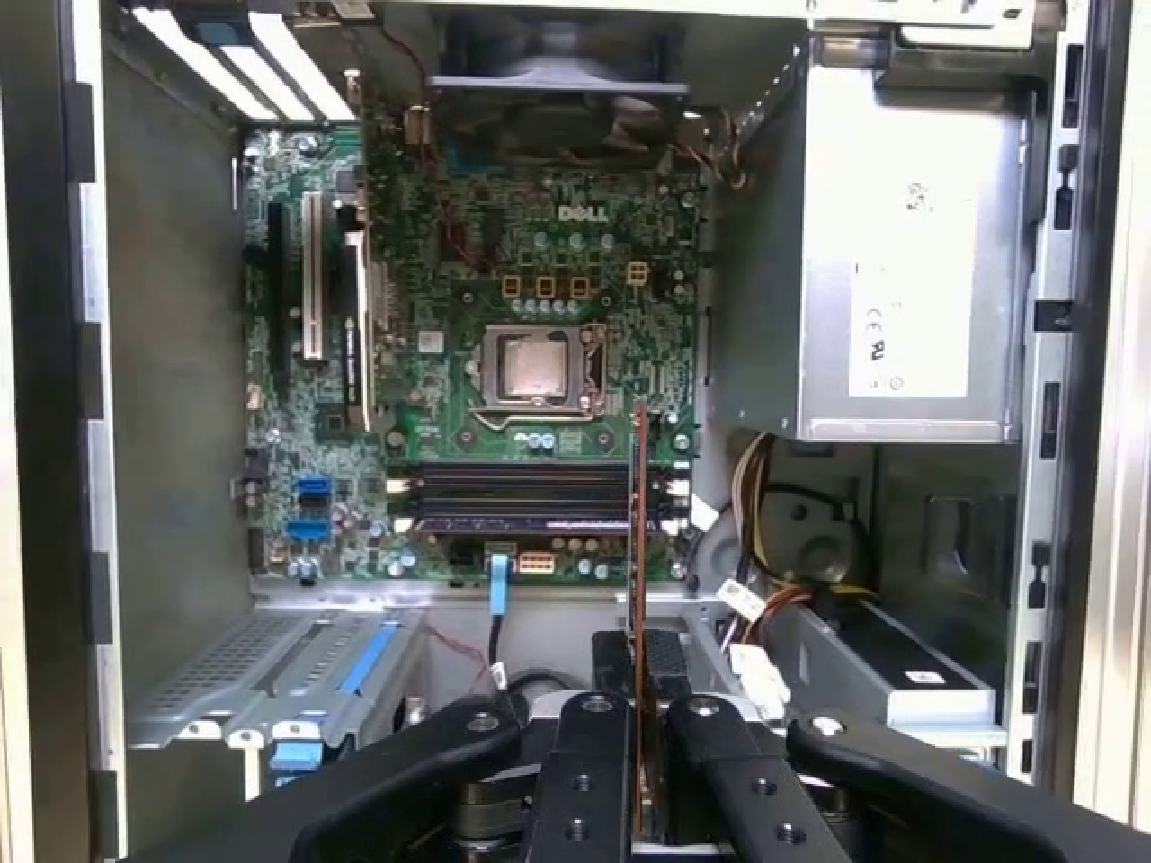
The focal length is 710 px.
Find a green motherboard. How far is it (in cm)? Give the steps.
Position in the image: (513, 304)
Opposite edges: (247, 345), (695, 357)
Size in the image = √((695 - 247)² + (357 - 345)²) = 448 px
True size ≈ 24.3 cm
Distance from the camera = focal length × true size / size in the image = 710 × 24.3 / 448 = 38.5 cm
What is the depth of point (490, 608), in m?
0.39
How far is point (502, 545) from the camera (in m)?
0.39
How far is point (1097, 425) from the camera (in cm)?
24.1
